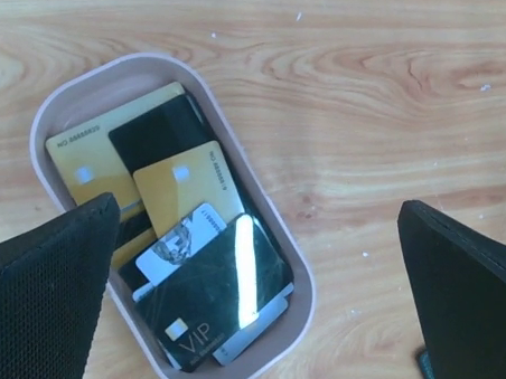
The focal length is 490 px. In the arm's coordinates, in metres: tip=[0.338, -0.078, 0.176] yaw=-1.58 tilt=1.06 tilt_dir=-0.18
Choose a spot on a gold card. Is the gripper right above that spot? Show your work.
Gold card: pixel (187, 181)
Where the gripper would land: (189, 213)
Error right in the picture ≈ -0.002 m
Error up in the picture ≈ 0.019 m
Picture right, in the arm's axes = (cos(yaw), sin(yaw)) = (cos(-1.58), sin(-1.58)) = (-0.009, -1.000)
Picture up, in the arm's axes = (-sin(yaw), cos(yaw)) = (1.000, -0.009)
Move = error right × picture right + error up × picture up = -0.002 × (-0.009, -1.000) + 0.019 × (1.000, -0.009) = (0.019, 0.002) m
Target = tip + move = (0.338, -0.078) + (0.019, 0.002) = (0.357, -0.076) m
Distance to move = √(0.019² + 0.002²) = 0.019 m
Lined up (within 0.02 m)? 0.019 < 0.02, so yes
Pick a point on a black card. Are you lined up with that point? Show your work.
Black card: pixel (204, 304)
Where the gripper would land: (189, 213)
Error right in the picture ≈ 0.011 m
Error up in the picture ≈ -0.053 m
Picture right, in the arm's axes = (cos(yaw), sin(yaw)) = (cos(-1.58), sin(-1.58)) = (-0.009, -1.000)
Picture up, in the arm's axes = (-sin(yaw), cos(yaw)) = (1.000, -0.009)
Move = error right × picture right + error up × picture up = 0.011 × (-0.009, -1.000) + (-0.053) × (1.000, -0.009) = (-0.053, -0.011) m
Target = tip + move = (0.338, -0.078) + (-0.053, -0.011) = (0.285, -0.089) m
Distance to move = √((-0.053)² + (-0.011)²) = 0.054 m
Lined up (within 0.02 m)? 0.054 ≥ 0.02, so no
